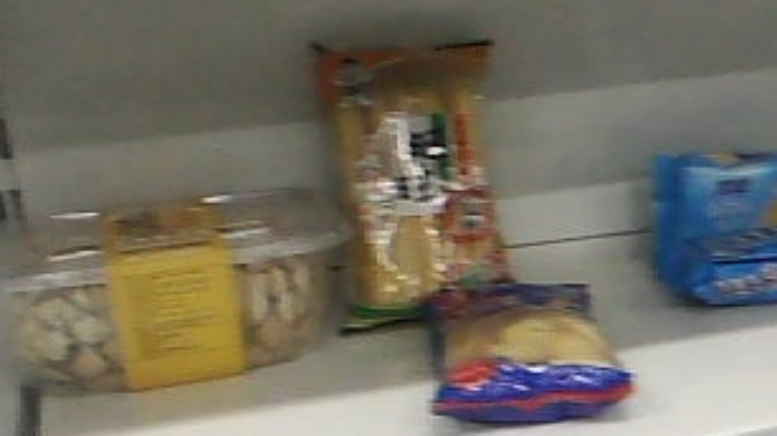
[request] Trimming one side off the image so that the yellow label at x=170, y=272 stays in, which side goes, the right or left?
[1] left
[2] right
[reply] 2
[request] Would a person facing the camera need to reach to their left to get the yellow label at x=170, y=272?
[1] no
[2] yes
[reply] 1
